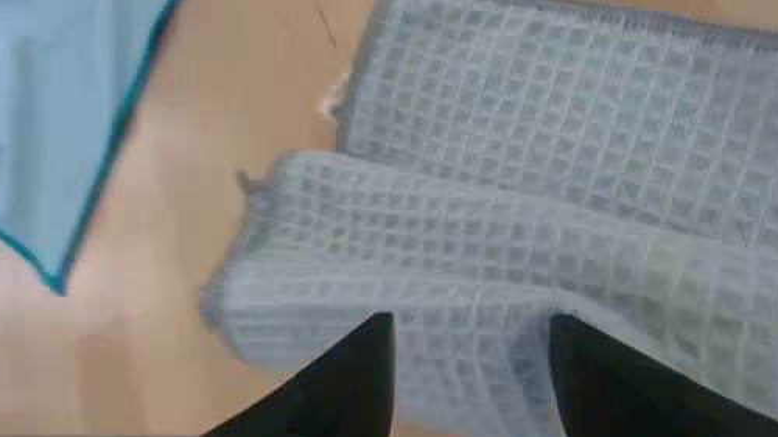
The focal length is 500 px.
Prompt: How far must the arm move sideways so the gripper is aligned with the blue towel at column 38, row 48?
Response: My estimate is 25.3cm to the left.

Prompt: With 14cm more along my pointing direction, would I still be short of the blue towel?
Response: yes

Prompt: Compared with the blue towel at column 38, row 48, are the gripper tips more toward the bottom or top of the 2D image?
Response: The gripper tips are closer to the bottom edge than the blue towel at column 38, row 48.

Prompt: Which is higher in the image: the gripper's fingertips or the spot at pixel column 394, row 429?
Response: In the image, the gripper's fingertips appear higher than the spot at pixel column 394, row 429.

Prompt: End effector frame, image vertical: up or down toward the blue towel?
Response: Direction: up.

